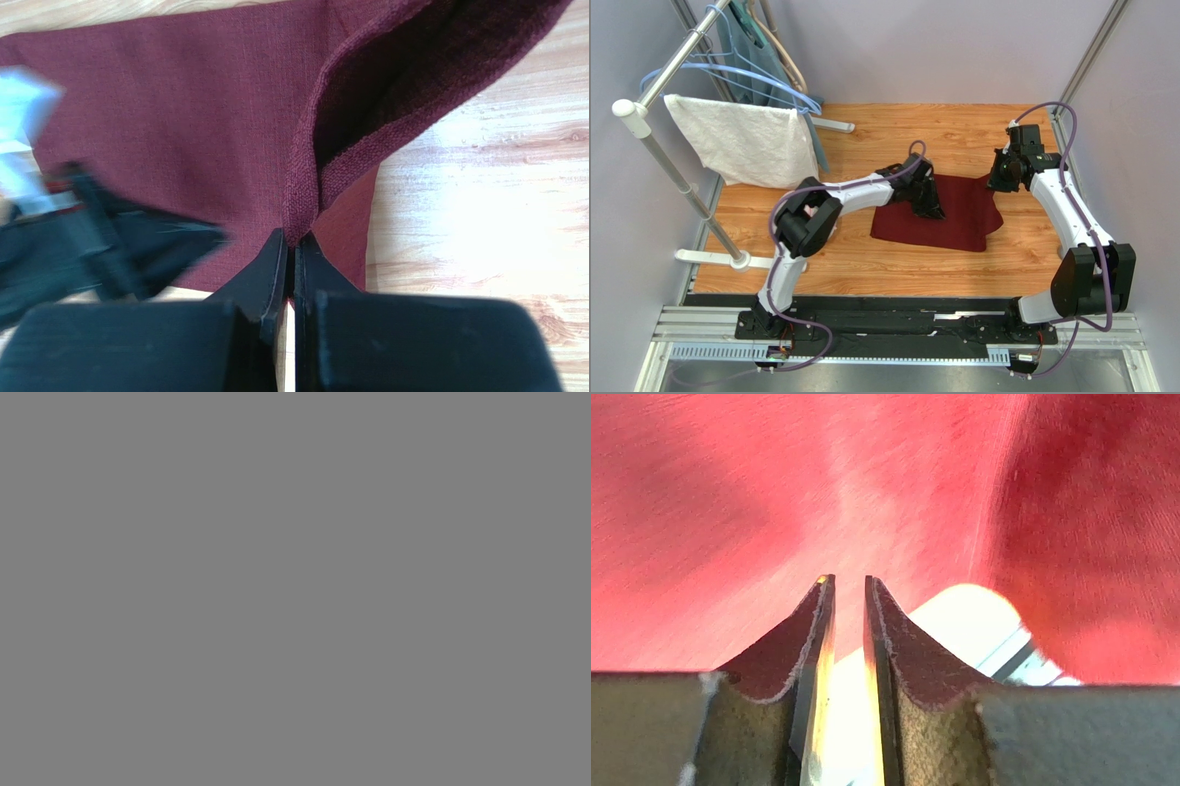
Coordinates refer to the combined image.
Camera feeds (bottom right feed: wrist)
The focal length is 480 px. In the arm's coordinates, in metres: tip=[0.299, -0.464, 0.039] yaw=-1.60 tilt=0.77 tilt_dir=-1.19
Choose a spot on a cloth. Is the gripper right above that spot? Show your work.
Cloth: pixel (650, 422)
Going straight down, the gripper lands at: (810, 557)
Error right in the picture ≈ -0.042 m
Error up in the picture ≈ 0.059 m
Picture right, in the arm's axes = (cos(yaw), sin(yaw)) = (cos(-1.60), sin(-1.60)) = (-0.029, -1.000)
Picture up, in the arm's axes = (-sin(yaw), cos(yaw)) = (1.000, -0.029)
Move = error right · picture right + error up · picture up = -0.042 · (-0.029, -1.000) + 0.059 · (1.000, -0.029) = (0.060, 0.040) m
Goal = tip + move = (0.299, -0.464) + (0.060, 0.040) = (0.359, -0.424) m
Length of the move = √(0.060² + 0.040²) = 0.072 m
Lined up (within 0.02 m)? 0.072 ≥ 0.02, so no
